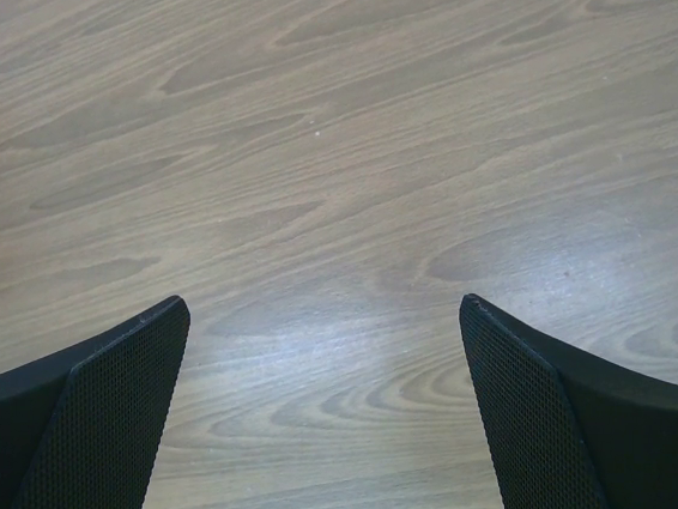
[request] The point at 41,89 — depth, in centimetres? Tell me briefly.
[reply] In this image, the depth of the point at 41,89 is roughly 44.1cm.
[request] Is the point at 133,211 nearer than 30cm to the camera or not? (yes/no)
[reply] No.
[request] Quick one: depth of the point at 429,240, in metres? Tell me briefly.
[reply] In camera coordinates, the point at 429,240 has a depth of 0.301m.
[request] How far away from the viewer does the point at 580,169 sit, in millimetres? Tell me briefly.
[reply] The point at 580,169 has a depth from the camera of 283mm.
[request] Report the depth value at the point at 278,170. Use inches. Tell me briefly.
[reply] The point at 278,170 has a depth from the camera of 13.6in.
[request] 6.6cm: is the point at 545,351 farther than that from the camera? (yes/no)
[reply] Yes.
